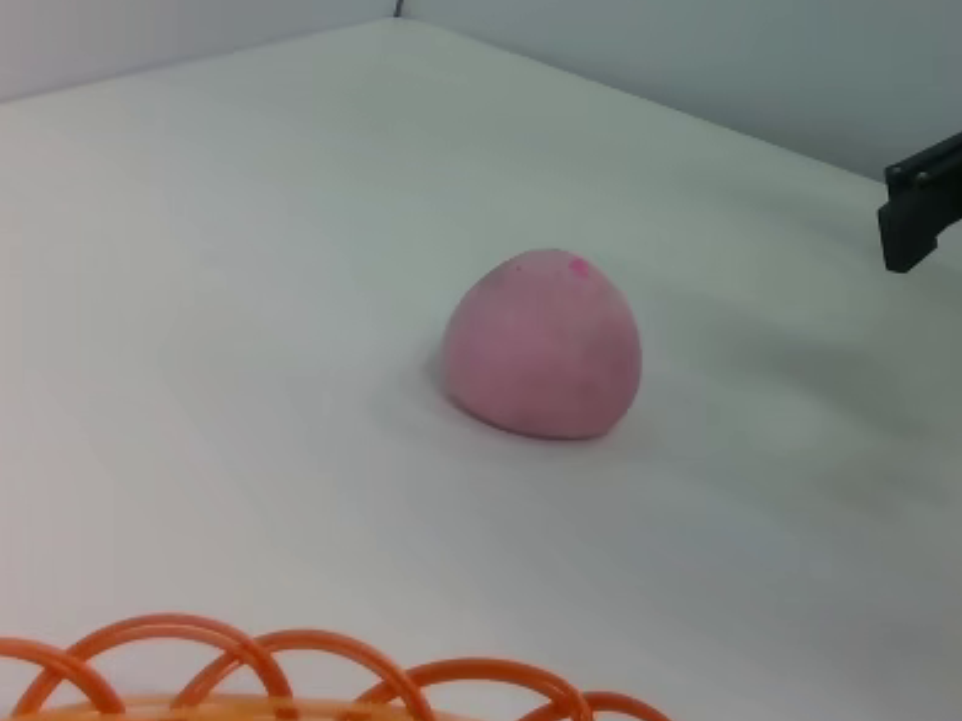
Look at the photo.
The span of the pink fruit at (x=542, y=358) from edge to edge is 6 centimeters.
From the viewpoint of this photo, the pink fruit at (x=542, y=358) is 46 centimeters away.
